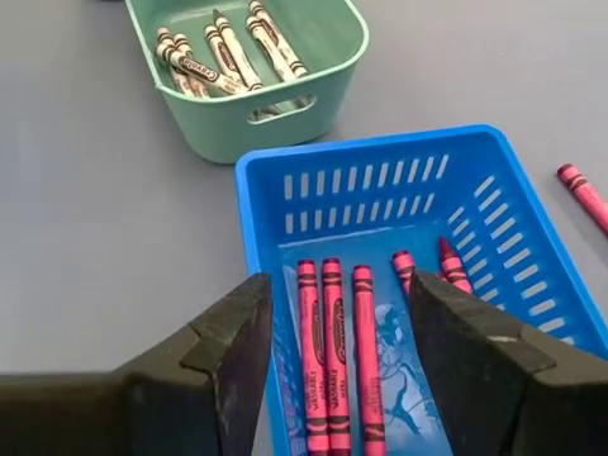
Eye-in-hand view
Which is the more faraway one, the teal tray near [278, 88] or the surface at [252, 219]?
the teal tray near [278, 88]
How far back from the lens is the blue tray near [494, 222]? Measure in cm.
17.6 cm
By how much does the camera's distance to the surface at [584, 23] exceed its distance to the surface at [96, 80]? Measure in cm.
5.1 cm
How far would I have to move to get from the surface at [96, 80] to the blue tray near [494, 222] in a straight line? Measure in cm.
24.2 cm
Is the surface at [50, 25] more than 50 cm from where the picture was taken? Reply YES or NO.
NO
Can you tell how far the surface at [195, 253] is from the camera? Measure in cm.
20.2 cm
